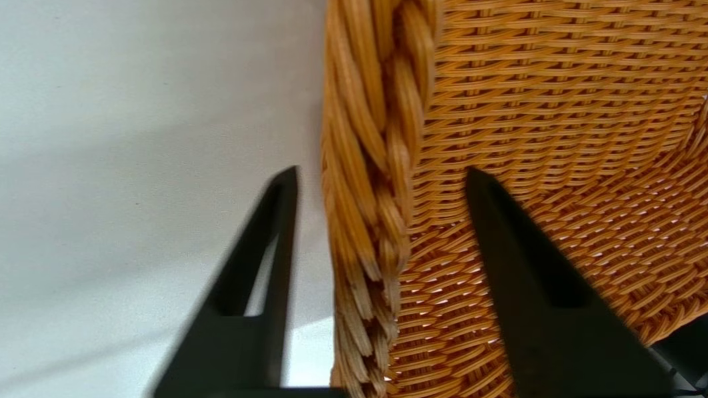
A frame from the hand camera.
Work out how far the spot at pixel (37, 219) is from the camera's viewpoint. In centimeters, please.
14.1 cm
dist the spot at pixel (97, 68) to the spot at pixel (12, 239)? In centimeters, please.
6.7 cm
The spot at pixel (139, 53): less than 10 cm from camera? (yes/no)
no
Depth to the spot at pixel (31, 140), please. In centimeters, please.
12.7 cm
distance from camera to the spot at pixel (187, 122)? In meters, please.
0.144 m
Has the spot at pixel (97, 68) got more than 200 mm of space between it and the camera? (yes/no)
no
